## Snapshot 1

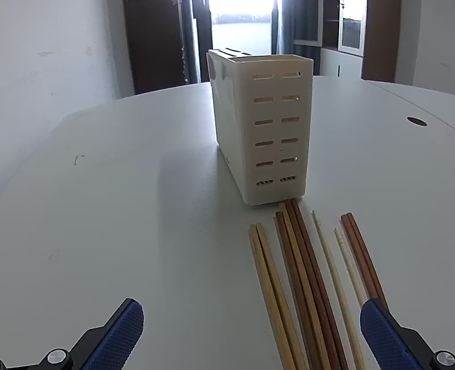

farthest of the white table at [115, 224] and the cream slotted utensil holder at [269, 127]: white table
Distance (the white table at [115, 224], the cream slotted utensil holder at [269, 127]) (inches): 7.7
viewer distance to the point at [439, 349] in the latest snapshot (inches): 5.1
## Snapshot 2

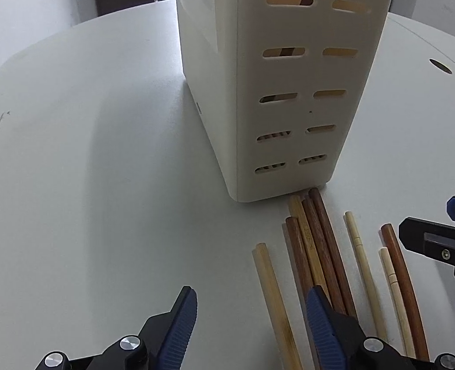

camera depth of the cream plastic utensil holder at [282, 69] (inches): 4.3
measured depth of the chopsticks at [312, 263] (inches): 5.9
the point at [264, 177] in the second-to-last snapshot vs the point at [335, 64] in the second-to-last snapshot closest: point at [264, 177] in the second-to-last snapshot
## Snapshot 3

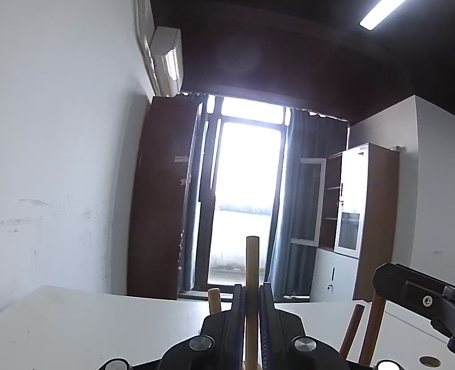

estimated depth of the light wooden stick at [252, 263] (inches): 4.8
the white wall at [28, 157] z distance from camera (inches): 25.7
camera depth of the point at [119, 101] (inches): 57.2
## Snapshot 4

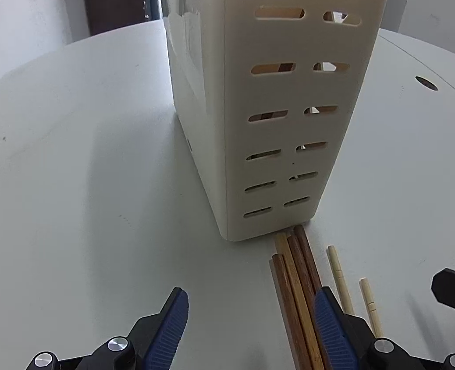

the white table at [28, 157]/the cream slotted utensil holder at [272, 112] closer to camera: cream slotted utensil holder
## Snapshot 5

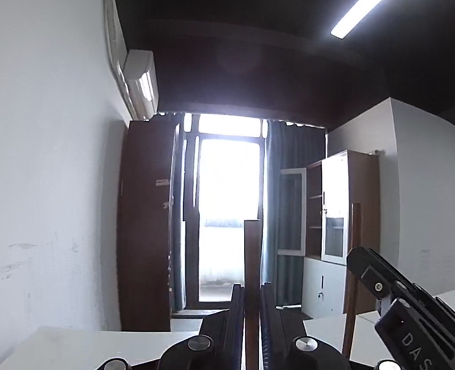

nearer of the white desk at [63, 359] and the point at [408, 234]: white desk at [63, 359]
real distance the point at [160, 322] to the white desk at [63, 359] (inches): 64.1
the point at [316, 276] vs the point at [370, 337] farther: point at [316, 276]
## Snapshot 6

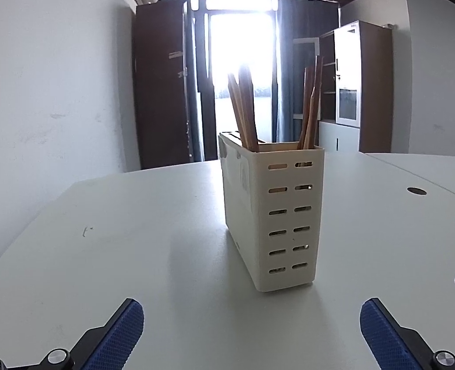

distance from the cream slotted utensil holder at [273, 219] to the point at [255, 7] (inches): 135.5
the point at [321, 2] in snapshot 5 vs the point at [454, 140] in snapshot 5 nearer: point at [321, 2] in snapshot 5
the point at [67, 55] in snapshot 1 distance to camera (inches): 34.7
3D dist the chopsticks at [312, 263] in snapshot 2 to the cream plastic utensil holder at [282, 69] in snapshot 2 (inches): 4.3
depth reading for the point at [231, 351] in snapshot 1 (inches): 6.3
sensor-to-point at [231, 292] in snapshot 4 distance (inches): 6.6
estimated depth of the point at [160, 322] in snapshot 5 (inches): 76.1
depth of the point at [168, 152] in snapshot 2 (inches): 8.4
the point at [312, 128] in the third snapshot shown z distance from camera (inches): 123.7
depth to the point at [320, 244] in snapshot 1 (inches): 9.4
